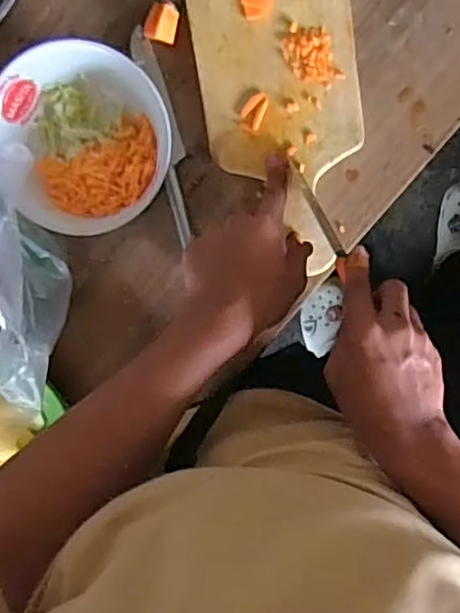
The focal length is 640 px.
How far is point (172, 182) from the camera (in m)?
0.578
